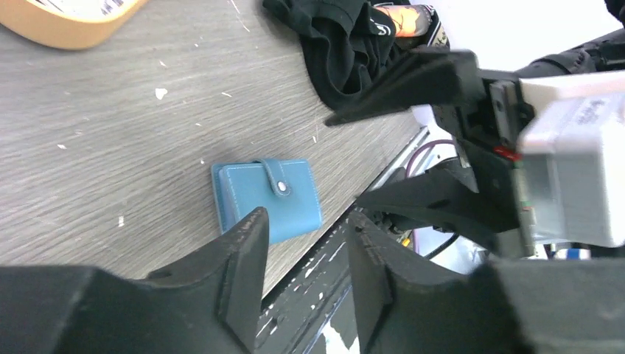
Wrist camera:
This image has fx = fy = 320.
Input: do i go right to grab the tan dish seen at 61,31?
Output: No.
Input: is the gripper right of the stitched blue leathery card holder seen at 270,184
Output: Yes.
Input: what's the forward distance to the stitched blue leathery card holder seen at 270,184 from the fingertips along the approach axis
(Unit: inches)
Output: ~3.7 inches.
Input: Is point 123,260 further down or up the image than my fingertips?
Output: Down.
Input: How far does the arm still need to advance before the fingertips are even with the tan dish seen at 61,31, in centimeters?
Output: ~10.2 centimeters.
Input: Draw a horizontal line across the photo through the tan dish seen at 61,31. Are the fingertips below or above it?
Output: Below.
